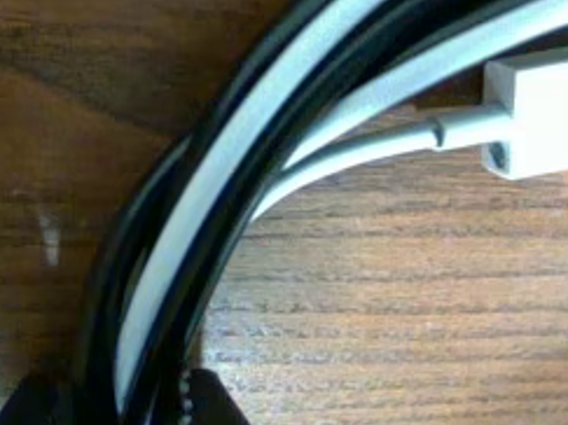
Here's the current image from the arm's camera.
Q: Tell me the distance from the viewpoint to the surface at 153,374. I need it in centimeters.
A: 8.8 cm
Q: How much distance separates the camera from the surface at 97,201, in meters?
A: 0.084 m
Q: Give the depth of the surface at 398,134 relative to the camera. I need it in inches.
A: 3.6 in
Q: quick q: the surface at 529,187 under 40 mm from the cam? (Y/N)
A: N
